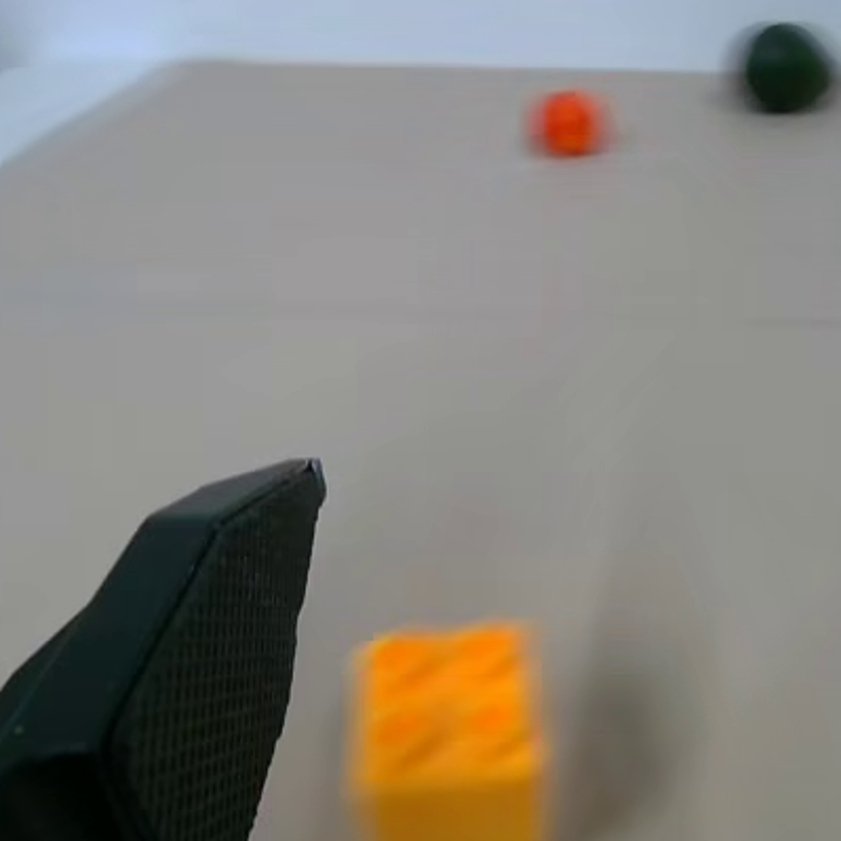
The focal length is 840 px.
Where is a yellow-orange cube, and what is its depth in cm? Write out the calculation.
Pixel: (452, 751)
Edge pixels: (348, 768), (547, 745)
Size in pixels = sqrt((547 - 348)^2 + (768 - 745)^2) = 200 px
Physical size: about 3.4 cm
Depth = focal length * physical size / size in pixels = 840 * 3.4 / 200 = 14.3 cm
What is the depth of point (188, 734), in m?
0.065
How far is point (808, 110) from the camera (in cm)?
57.0
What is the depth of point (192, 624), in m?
0.066
